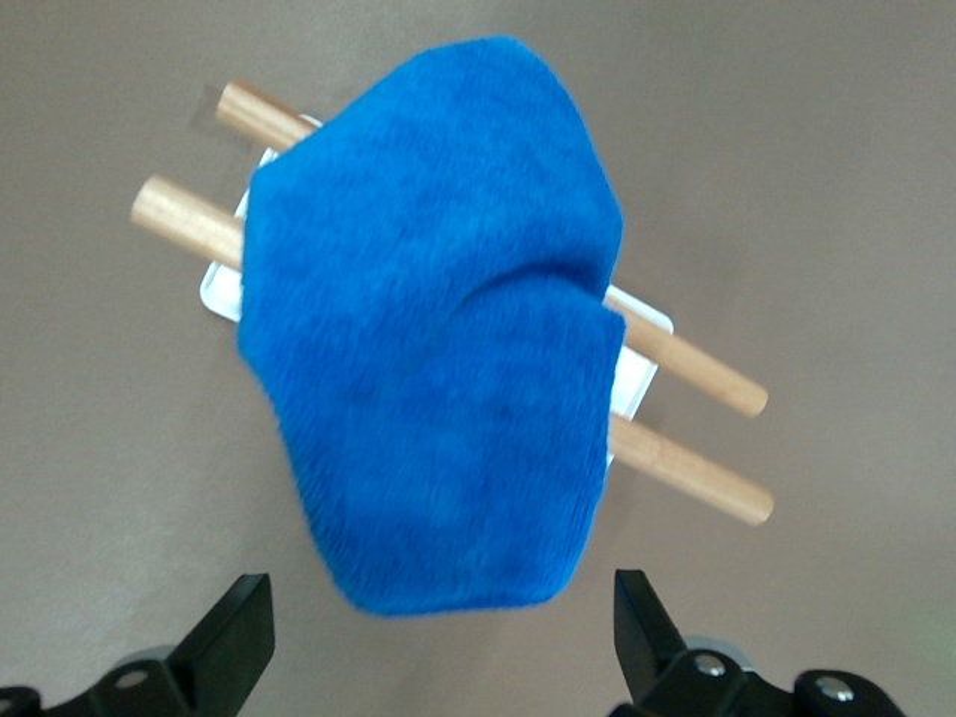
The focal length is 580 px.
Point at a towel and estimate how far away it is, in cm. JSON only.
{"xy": [432, 360], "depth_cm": 13.5}
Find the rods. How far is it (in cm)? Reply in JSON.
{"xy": [687, 463], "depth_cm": 21.3}
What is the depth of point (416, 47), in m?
0.296
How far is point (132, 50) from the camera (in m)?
0.268
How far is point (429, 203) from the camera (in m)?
0.145
